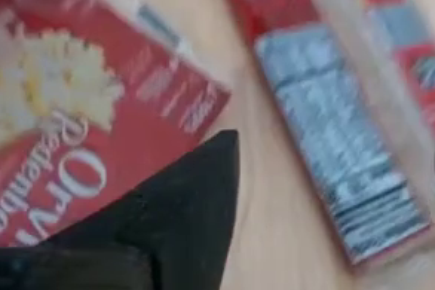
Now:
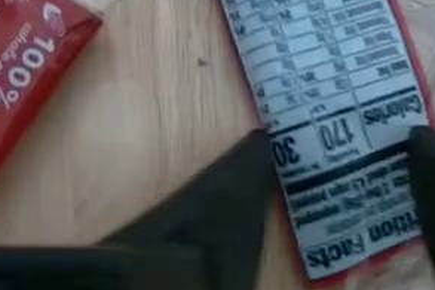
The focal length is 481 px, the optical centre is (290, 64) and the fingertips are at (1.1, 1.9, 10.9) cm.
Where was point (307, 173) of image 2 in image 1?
[344, 206]
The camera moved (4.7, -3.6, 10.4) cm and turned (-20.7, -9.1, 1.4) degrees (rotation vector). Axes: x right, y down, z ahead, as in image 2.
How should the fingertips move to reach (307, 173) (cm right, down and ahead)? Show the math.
Match in image 1: (344, 206)
Lens distortion: small
With the camera's turn undone = (344, 206) rotated by (20.7, 9.1, -1.4) degrees = (422, 27)
Disparity in y = 27 - 173 = -146 px
Pixels from centre = 27 - 64 = -37 px
Depth = (focal length * move down - pixels from centre * move ahead) / disparity = (481 * (-3.6) - (-37) * 10.4) / (-146) = (-1731.6 - (-384.8)) / (-146) = -1346.8 / (-146) = 9.2 cm
Right of the camera = (x - centre x) * depth / focal length = (307 - 290) * 9.2 / 481 = 0.3 cm
Down from the camera = (y - centre y) * depth / focal length = (173 - 64) * 9.2 / 481 = 2.1 cm
Offset = (right, down, depth) - fingertips = (0.3, 2.1, 9.2) - (1.1, 1.9, 10.9) = (-0.8, 0.2, -1.7) cm
Would closing now pinch that exact spot? yes
